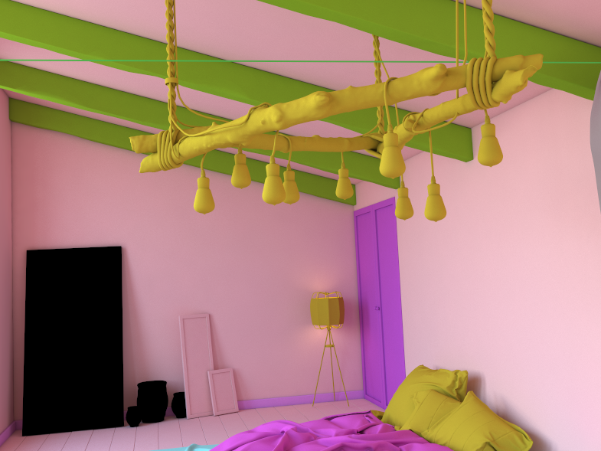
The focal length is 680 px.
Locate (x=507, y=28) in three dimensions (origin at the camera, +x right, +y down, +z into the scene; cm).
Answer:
(118, -112, 385)

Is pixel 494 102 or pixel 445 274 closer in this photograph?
pixel 494 102

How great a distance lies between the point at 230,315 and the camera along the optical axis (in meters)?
9.05

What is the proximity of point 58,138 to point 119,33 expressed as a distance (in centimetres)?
382

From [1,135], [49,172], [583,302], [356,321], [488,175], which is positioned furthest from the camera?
[356,321]

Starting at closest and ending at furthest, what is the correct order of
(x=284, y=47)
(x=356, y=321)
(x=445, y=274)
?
(x=284, y=47) < (x=445, y=274) < (x=356, y=321)

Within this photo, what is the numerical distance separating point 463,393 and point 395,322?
2.19 metres

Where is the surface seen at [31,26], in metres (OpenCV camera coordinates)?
(-2.08, -1.54, 5.24)

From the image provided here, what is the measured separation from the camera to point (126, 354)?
28.7 ft

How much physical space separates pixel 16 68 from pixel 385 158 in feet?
18.3

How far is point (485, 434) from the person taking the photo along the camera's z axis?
199 inches

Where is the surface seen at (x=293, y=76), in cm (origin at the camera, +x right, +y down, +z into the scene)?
(-6, -123, 558)

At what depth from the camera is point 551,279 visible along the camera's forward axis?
15.8 ft

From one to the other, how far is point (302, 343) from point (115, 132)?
373 cm

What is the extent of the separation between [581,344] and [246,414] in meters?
5.09

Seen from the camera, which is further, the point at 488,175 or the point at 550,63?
the point at 488,175

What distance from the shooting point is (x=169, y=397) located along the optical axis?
881cm

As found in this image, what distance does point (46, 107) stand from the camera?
28.4ft

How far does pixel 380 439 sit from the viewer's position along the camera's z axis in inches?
209

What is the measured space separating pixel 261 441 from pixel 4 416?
394 cm

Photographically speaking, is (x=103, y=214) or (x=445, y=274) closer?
(x=445, y=274)

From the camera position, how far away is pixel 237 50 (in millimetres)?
5265

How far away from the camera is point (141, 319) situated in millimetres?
8807
